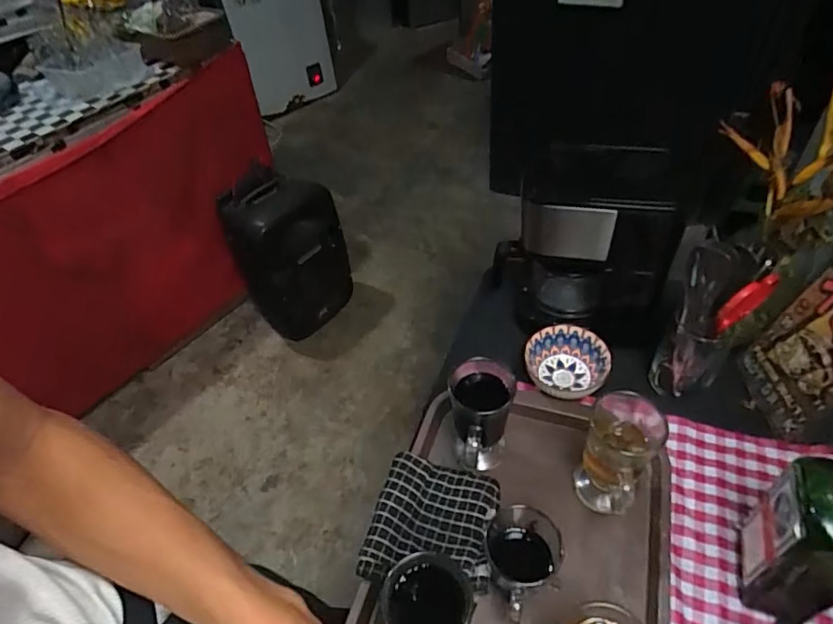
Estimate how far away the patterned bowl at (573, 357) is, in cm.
70.6
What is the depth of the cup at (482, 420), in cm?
61.6
